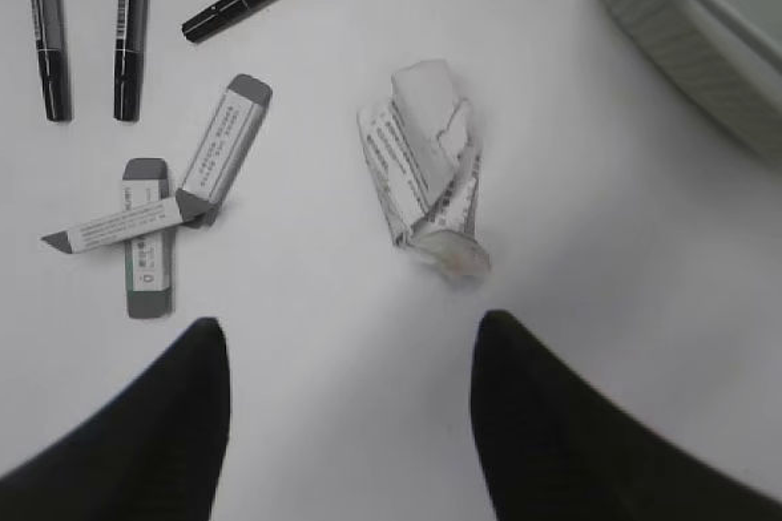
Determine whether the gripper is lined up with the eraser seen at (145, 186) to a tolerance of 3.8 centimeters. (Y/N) N.
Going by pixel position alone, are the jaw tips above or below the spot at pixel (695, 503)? Above.
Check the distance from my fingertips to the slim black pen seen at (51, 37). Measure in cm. 21.5 centimeters.
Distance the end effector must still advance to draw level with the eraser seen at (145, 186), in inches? 5.9 inches.
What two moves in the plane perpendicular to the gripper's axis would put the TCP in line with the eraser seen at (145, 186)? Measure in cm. Left by 8.0 centimeters and down by 2.0 centimeters.
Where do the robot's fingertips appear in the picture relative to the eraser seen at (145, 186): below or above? Below.
